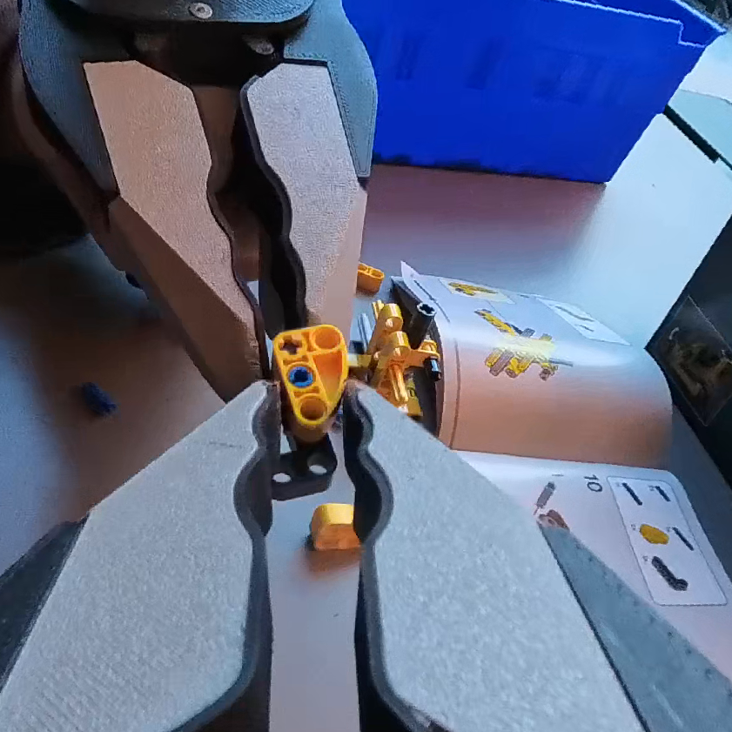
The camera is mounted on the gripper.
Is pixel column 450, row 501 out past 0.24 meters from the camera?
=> no
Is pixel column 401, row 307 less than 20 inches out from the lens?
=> yes
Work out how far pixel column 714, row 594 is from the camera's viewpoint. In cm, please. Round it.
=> 25 centimeters
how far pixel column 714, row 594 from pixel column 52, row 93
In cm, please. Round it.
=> 26 centimeters
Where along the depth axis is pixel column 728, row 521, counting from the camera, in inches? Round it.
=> 11 inches
